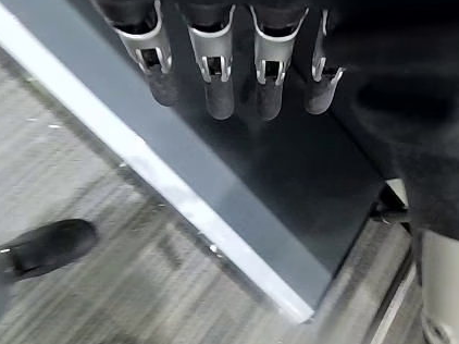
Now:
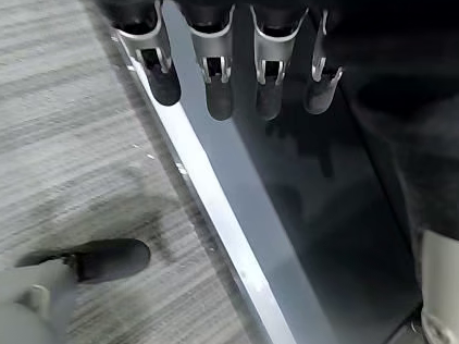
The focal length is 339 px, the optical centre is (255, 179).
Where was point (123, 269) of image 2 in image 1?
[68, 250]
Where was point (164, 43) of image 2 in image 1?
on the gripper
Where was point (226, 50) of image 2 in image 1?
on the gripper
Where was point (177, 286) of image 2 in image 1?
[137, 251]
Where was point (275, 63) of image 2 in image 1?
on the gripper
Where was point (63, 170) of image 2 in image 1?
out of view
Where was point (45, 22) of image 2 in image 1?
out of view
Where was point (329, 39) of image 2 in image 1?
on the gripper
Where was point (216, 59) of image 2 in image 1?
on the gripper
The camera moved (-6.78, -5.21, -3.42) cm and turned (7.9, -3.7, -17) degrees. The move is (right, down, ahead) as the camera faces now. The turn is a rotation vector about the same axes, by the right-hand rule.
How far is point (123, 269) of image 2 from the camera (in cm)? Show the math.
Same point in image 1: (68, 250)
Lens distortion: small
Without the rotation = (68, 250) rotated by (-7.9, 3.7, 17) degrees = (72, 241)
Parallax in x = 72 - 123 = -51 px
Pixels from centre = 72 - 255 = -183 px
Depth = (focal length * move right - pixels from centre * move ahead) / parallax = (339 * (-6.78) - (-183) * (-3.42)) / (-51) = (-2298.42 - 625.86) / (-51) = -2924.28 / (-51) = 57.3 cm
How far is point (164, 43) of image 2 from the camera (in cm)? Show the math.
Same point in image 1: it moves with the camera, so can't triangulate
Depth ~ 13.6 cm
